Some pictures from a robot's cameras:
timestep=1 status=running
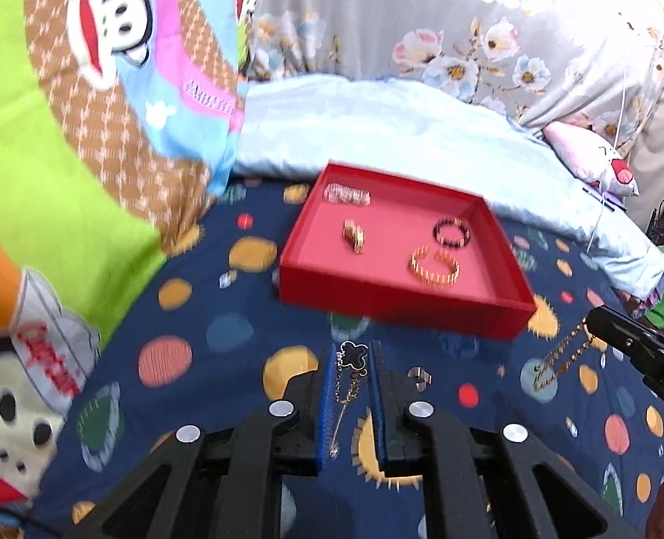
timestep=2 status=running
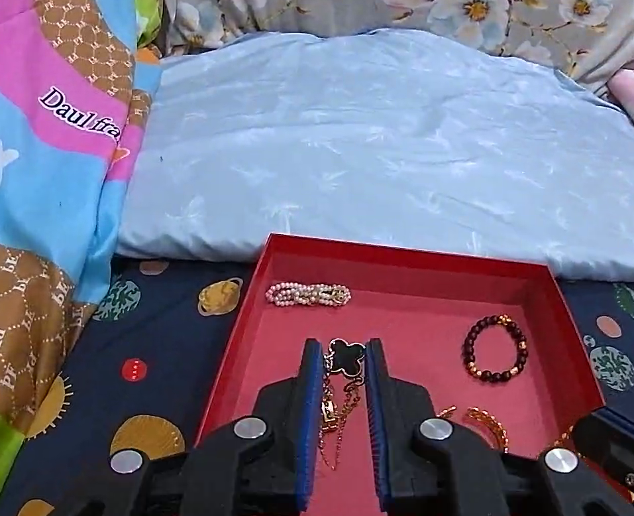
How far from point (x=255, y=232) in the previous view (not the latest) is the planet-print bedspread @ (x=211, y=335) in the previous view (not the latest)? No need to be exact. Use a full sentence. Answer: The Euclidean distance from the planet-print bedspread @ (x=211, y=335) in the previous view (not the latest) to point (x=255, y=232) in the previous view (not the latest) measures 153 mm.
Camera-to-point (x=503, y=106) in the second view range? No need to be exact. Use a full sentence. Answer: Point (x=503, y=106) in the second view lies at roughly 713 mm from the camera.
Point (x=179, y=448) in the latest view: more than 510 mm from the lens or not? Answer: no
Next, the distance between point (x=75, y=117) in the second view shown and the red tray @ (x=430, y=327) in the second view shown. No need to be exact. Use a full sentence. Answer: The distance of point (x=75, y=117) in the second view shown from the red tray @ (x=430, y=327) in the second view shown is about 433 mm.
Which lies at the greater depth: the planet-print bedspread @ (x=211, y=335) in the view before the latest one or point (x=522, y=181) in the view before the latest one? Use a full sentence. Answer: In terms of distance to the camera, between the planet-print bedspread @ (x=211, y=335) in the view before the latest one and point (x=522, y=181) in the view before the latest one the larger belongs to point (x=522, y=181) in the view before the latest one.
